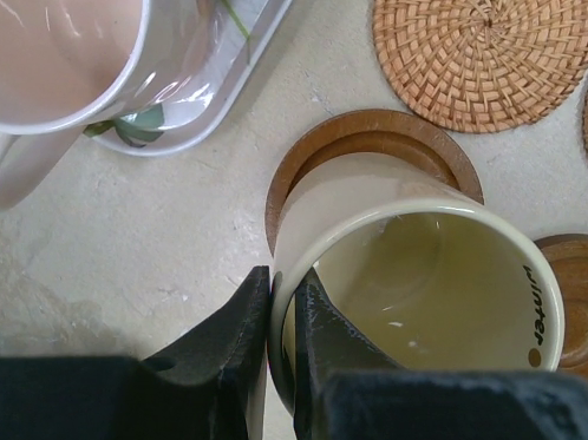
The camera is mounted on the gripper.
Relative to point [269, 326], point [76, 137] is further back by 9.5 cm.
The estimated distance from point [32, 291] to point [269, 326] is 20.3 cm.
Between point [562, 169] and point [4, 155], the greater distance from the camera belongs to point [562, 169].
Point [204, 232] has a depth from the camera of 24.7 cm.
